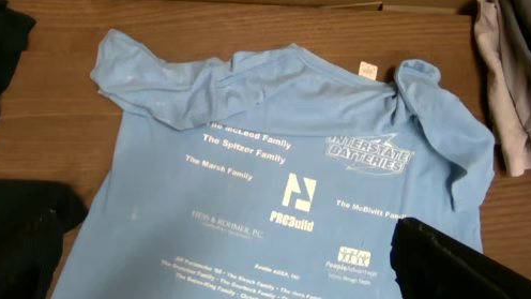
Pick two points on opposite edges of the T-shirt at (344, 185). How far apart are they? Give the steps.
True span ≈ 48.5 cm
Edges: (113, 166), (483, 197)
Span in pixels = √((483 - 113)² + (197 - 166)²) = 371 px
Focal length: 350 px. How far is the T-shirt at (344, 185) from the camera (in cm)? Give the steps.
Distance = focal length · true span / span in pixels = 350 · 48.5 / 371 = 45.8 cm
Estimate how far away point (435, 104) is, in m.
0.446
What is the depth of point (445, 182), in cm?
47.3
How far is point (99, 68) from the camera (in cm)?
43.9
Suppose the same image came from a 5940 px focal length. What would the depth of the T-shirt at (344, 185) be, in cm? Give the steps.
Distance = focal length · true span / span in pixels = 5940 · 48.5 / 371 = 776.5 cm
